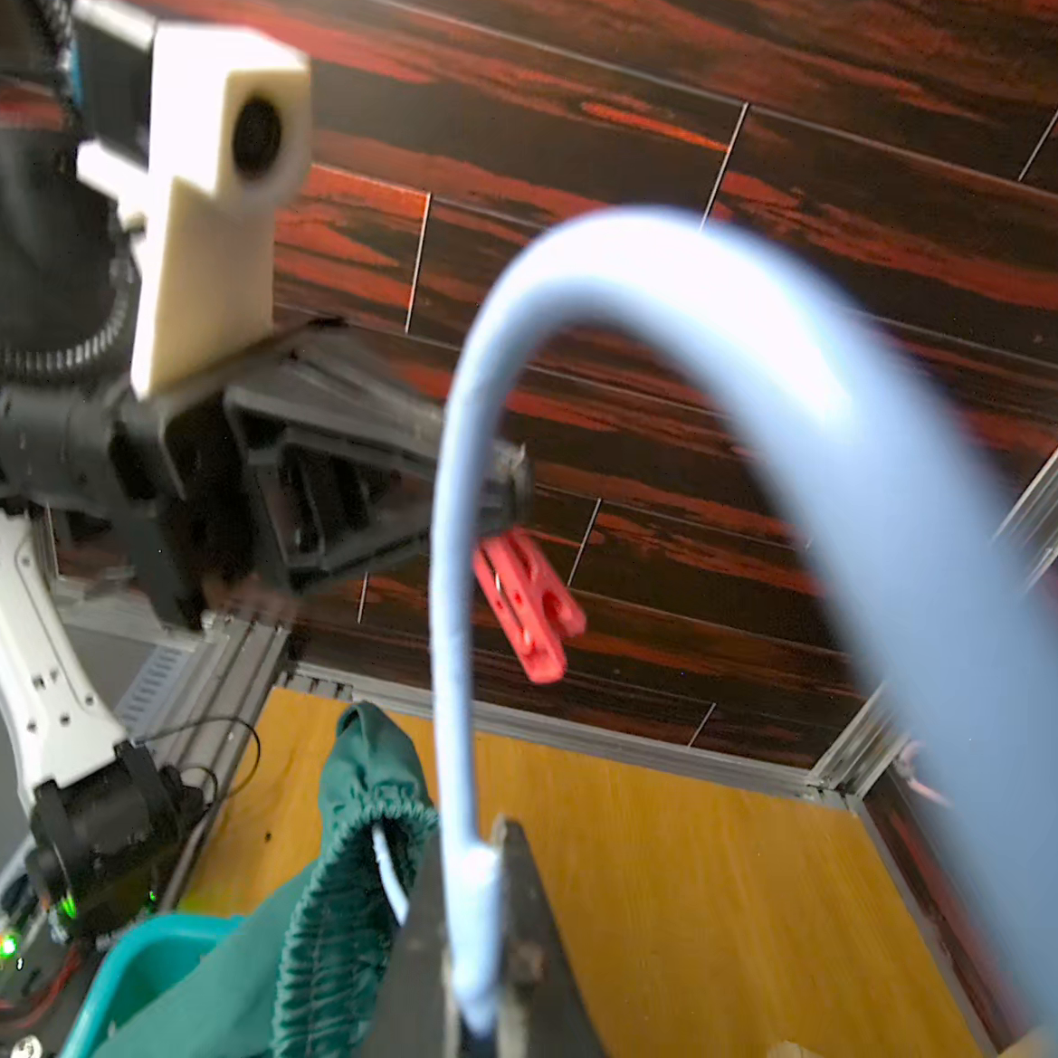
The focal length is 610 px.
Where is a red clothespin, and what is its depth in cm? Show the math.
Position in the image: (523, 576)
Opposite edges: (498, 622), (565, 586)
Size in pixels = sqrt((565 - 498)^2 + (622 - 586)^2) = 76 px
Physical size: about 2.2 cm
Depth = focal length * physical size / size in pixels = 610 * 2.2 / 76 = 17.7 cm
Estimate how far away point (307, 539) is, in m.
0.19
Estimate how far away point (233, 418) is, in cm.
17.0
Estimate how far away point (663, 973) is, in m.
0.53
